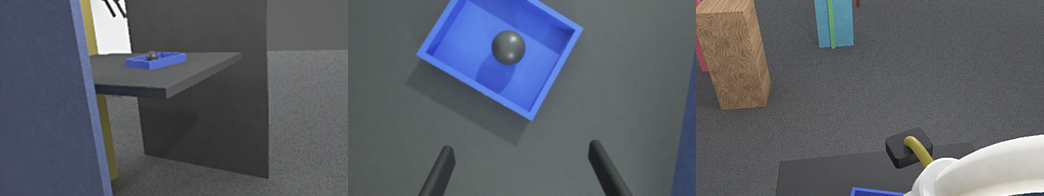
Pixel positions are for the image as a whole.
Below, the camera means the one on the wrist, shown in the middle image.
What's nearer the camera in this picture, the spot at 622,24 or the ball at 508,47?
Going with the ball at 508,47.
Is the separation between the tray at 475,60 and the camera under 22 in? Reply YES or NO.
YES.
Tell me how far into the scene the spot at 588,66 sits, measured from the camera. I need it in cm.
The depth is 29.3 cm.
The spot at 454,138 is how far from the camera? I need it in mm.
The depth is 270 mm.
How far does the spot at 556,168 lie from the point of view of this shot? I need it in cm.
About 28.1 cm.
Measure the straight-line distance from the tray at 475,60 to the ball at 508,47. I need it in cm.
Just about 6.0 cm.
